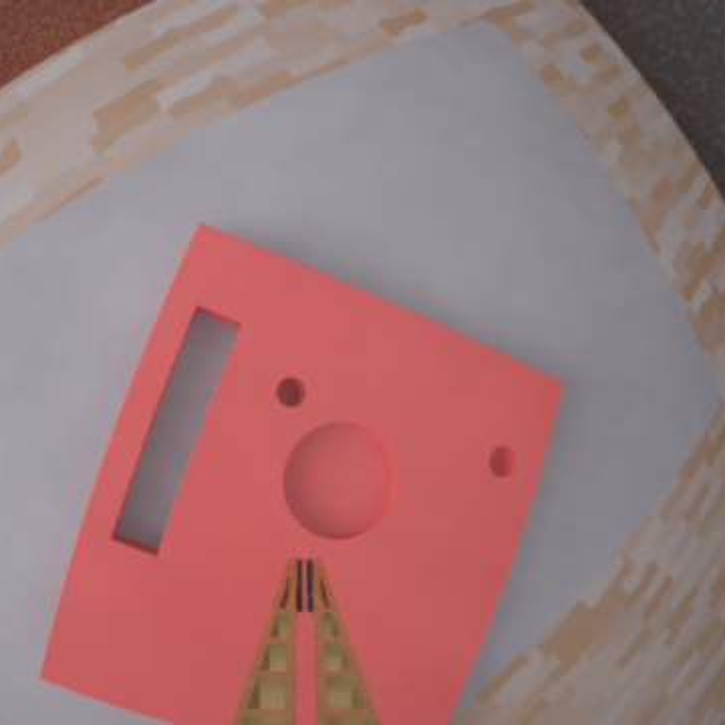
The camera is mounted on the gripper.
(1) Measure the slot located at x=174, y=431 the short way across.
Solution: roughly 1.8 centimeters
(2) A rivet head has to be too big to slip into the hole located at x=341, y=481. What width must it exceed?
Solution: roughly 4.4 centimeters
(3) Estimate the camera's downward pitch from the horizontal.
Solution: roughly 71°
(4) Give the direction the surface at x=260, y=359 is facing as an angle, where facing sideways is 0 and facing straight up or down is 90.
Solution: roughly 90°
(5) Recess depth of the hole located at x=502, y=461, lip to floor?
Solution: roughly 0.7 centimeters
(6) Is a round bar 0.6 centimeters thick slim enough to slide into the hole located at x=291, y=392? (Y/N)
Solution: Y
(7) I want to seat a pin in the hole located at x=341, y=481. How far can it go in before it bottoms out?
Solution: roughly 0.6 centimeters
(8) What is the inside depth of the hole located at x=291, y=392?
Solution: roughly 1.0 centimeters
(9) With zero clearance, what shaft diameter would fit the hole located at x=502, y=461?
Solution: roughly 1.3 centimeters
